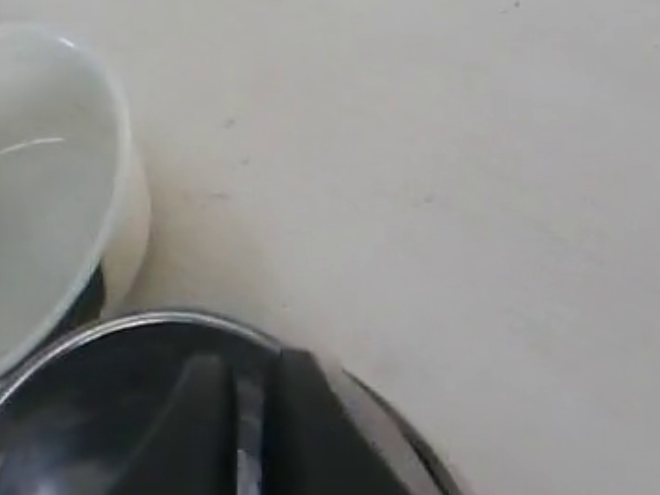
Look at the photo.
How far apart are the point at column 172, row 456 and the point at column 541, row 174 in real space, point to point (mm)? 194 mm
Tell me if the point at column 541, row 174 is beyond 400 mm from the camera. no
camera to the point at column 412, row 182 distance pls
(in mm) 277 mm
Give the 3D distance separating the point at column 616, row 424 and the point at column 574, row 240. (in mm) 49 mm
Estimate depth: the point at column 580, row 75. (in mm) 270 mm
